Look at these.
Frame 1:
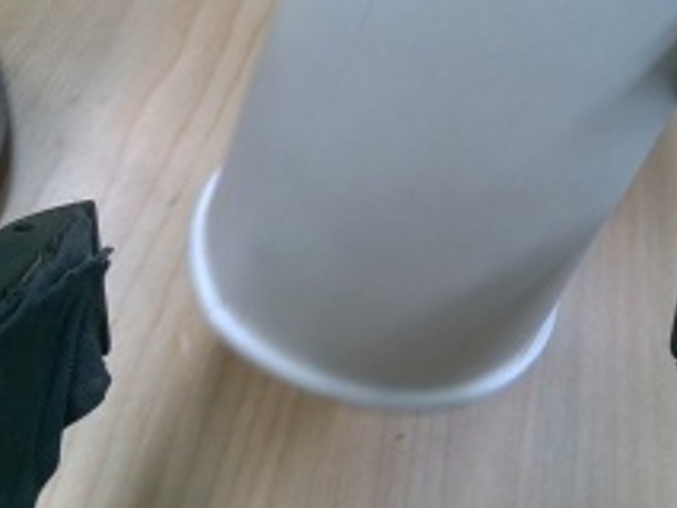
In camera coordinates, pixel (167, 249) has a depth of 18 centimeters.
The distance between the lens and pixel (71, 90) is 19 centimeters.
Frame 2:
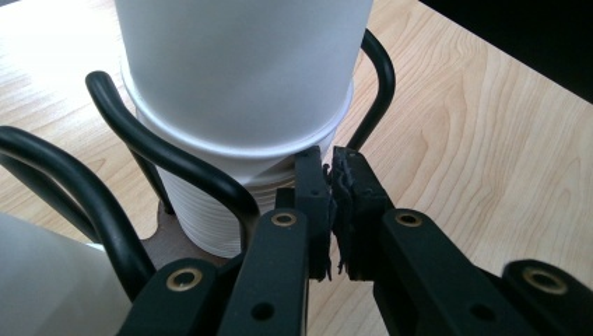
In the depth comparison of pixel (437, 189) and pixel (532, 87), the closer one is pixel (437, 189).
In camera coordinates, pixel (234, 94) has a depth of 7 centimeters.
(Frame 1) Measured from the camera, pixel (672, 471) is 19 centimeters away.
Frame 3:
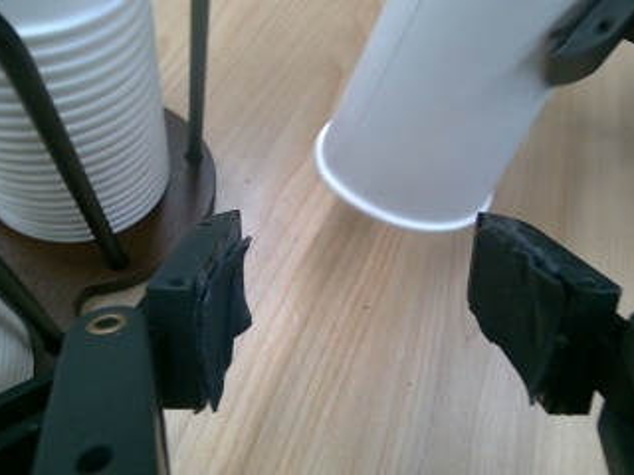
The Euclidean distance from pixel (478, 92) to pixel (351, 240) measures 10 centimeters.
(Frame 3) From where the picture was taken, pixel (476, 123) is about 15 centimeters away.
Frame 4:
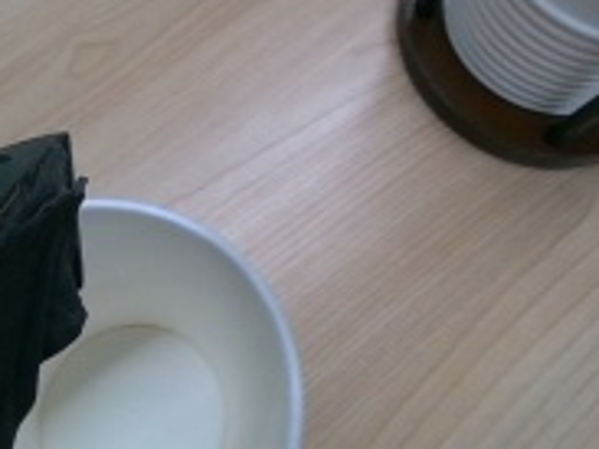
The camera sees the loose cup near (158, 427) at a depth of 21 centimeters.
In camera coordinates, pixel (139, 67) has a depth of 25 centimeters.
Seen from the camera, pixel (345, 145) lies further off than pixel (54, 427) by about 4 centimeters.
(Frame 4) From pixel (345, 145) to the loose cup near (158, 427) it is 11 centimeters.
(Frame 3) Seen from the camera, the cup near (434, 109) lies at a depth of 15 centimeters.
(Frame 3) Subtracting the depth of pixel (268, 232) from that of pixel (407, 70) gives -6 centimeters.
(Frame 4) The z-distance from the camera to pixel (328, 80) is 26 centimeters.
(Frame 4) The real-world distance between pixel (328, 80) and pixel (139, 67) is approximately 7 centimeters.
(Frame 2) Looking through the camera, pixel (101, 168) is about 20 centimeters away.
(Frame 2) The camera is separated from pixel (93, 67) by 25 centimeters.
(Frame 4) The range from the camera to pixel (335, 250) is 24 centimeters.
